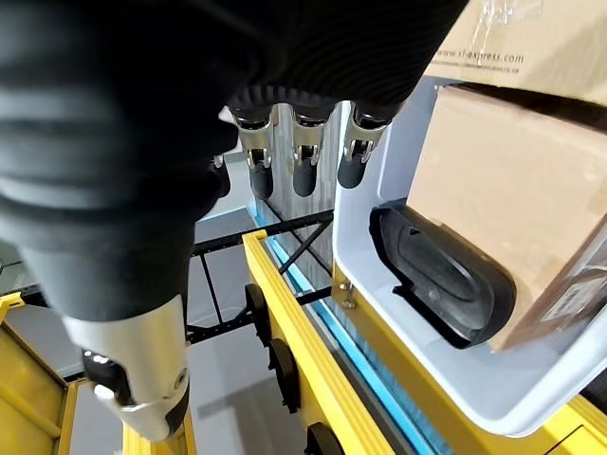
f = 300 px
Query: Compute the depth of the spot at pixel (27, 35) in camera coordinates. Measure in m. A rough figure will do. Digits only.
Result: 0.04
Query: Estimate the camera's range to the spot at pixel (467, 185). Measure in m. A rough figure will do. Digits only.
Result: 0.35
Query: Compare the depth of the spot at pixel (229, 90) and the spot at pixel (459, 206). Which is farther?
Result: spot at pixel (459, 206)
Query: From where this photo was taken, how far away is the spot at pixel (262, 167), in m? A rough figure will do. Digits only.
Result: 0.17
Query: How long would a straight line from the spot at pixel (262, 167) to the spot at pixel (561, 249) be, in m? A rough figure will do. Digits only.
Result: 0.30
Query: Need the closer of the spot at pixel (561, 249) and the spot at pixel (499, 335) to the camera.
Result: spot at pixel (561, 249)
Query: Tell me the distance between the spot at pixel (459, 206) and the spot at pixel (467, 185). Measure in m. A rough figure will do. Digits only.
Result: 0.03
